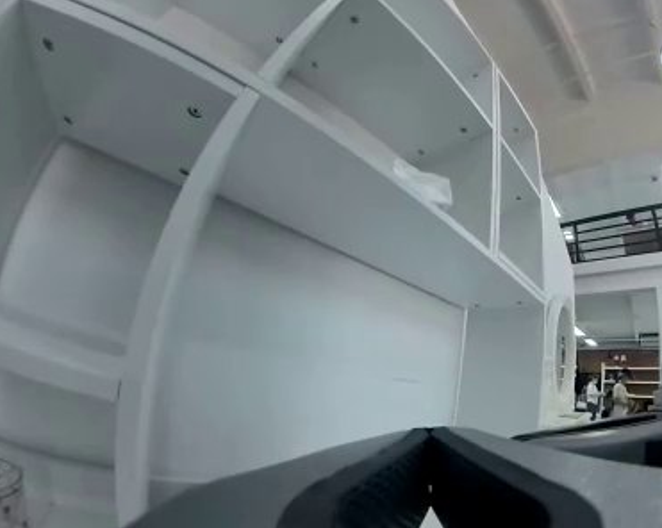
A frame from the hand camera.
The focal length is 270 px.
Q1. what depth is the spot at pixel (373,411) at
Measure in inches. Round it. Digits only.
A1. 20

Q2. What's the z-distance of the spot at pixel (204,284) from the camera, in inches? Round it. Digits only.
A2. 16

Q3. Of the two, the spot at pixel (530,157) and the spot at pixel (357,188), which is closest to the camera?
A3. spot at pixel (357,188)

